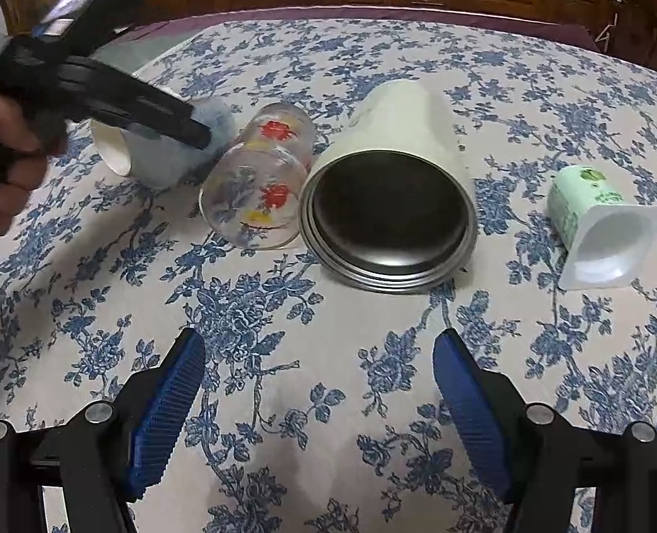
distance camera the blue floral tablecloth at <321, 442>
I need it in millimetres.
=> 171 millimetres or so.
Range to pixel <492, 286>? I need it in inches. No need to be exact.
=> About 8 inches.
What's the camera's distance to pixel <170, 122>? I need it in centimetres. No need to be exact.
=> 20 centimetres from the camera.
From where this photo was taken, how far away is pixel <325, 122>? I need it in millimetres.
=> The depth is 349 millimetres.
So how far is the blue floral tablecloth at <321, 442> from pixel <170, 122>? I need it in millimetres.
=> approx 192 millimetres
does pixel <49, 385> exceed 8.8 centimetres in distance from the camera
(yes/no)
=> yes
